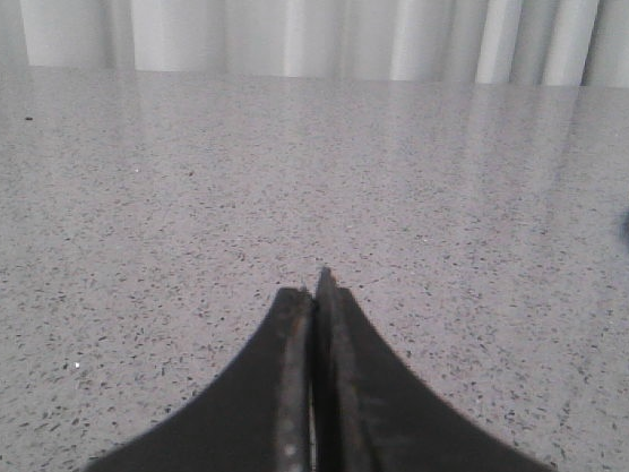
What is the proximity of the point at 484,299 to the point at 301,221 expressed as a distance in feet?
0.39

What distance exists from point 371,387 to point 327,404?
0.047 feet

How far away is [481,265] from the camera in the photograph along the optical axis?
0.30 metres

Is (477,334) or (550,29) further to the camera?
(550,29)

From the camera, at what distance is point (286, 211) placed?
1.133 ft

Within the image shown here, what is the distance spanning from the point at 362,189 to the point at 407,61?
358 millimetres

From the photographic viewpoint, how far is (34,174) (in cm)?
38.0

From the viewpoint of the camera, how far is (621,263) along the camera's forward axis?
11.96 inches

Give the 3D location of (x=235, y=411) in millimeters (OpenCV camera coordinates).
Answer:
(-10, 22, 72)

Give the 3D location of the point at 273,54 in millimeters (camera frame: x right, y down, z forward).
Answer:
(-51, -224, 677)

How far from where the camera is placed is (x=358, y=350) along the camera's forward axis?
0.300 ft

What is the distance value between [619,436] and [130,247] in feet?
0.78

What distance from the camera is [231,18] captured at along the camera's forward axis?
669 millimetres

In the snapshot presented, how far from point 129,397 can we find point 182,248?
0.353 feet

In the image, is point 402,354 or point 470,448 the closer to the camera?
point 470,448

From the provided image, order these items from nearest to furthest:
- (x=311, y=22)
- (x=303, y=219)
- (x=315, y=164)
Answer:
(x=303, y=219) → (x=315, y=164) → (x=311, y=22)

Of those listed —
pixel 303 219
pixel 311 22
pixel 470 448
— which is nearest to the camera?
pixel 470 448

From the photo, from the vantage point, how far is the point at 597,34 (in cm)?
68.9

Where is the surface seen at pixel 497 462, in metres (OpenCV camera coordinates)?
(0.020, 0.025, 0.063)

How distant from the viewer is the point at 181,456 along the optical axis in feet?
0.20

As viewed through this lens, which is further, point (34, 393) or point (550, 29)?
point (550, 29)

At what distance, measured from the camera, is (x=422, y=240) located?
318 millimetres

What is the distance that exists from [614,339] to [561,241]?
88mm
